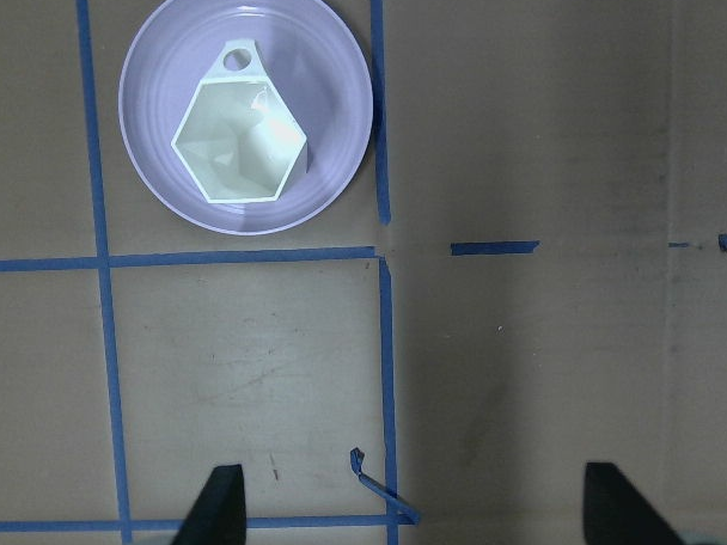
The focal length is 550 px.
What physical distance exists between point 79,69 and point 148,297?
0.196m

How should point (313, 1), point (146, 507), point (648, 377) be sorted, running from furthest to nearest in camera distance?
point (146, 507), point (648, 377), point (313, 1)

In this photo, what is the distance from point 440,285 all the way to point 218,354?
201 mm

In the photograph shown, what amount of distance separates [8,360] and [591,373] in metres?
0.507

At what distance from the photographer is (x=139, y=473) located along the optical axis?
1.635 ft

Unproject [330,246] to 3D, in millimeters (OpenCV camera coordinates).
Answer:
(-28, -22, 468)

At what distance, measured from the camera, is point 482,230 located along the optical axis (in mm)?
462

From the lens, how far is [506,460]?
0.484m

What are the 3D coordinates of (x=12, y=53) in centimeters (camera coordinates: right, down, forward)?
(-29.0, -18.1, 45.9)

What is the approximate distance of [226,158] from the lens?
433 millimetres

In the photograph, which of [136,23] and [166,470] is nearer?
[136,23]

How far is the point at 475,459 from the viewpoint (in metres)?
0.486

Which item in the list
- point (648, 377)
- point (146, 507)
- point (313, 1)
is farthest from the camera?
point (146, 507)

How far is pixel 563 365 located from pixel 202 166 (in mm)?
335

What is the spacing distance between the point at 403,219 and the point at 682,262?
23.7 cm

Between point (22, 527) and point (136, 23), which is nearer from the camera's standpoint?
point (136, 23)

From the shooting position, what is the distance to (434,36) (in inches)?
17.53

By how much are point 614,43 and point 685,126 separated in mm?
90

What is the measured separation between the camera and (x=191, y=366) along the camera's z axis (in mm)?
485

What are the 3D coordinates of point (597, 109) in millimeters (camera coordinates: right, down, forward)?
(191, -134, 447)

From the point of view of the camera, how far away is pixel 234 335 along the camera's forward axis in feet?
1.576

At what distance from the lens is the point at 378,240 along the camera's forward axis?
0.466 meters

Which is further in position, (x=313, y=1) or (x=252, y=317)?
(x=252, y=317)
